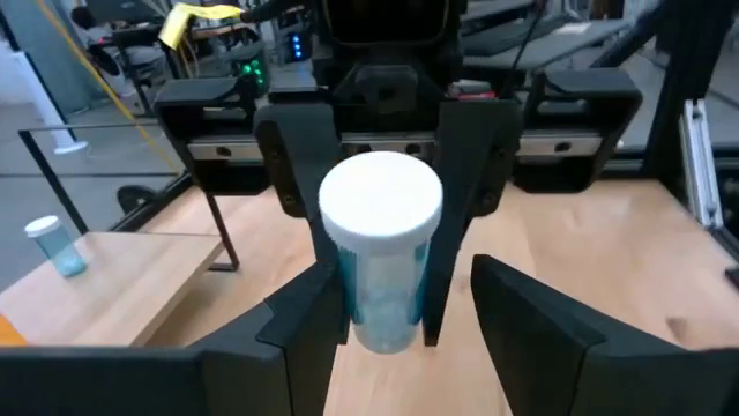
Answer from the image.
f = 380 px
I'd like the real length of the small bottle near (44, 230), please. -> 6.5 centimetres
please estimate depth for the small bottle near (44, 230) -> 35.3 centimetres
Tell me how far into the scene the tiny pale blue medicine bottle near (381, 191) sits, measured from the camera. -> 7.8 centimetres
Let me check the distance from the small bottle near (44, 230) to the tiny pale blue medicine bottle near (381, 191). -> 41.9 centimetres
